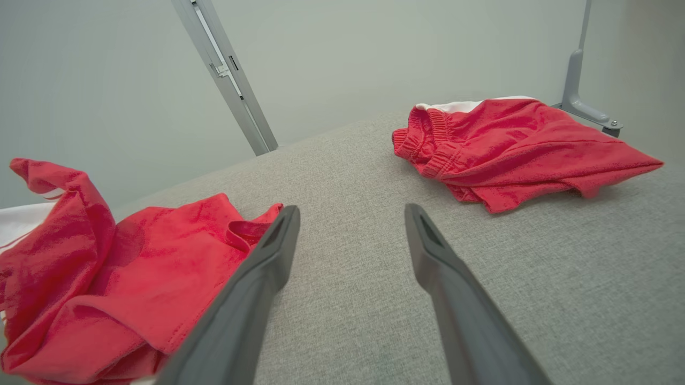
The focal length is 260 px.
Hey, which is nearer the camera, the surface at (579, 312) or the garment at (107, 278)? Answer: The surface at (579, 312)
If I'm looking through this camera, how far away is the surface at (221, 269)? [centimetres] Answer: About 20.2 centimetres
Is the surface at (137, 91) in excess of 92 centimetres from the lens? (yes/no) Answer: No
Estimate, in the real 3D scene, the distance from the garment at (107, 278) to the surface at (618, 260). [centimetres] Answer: About 41.3 centimetres
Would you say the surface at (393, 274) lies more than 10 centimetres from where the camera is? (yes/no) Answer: Yes
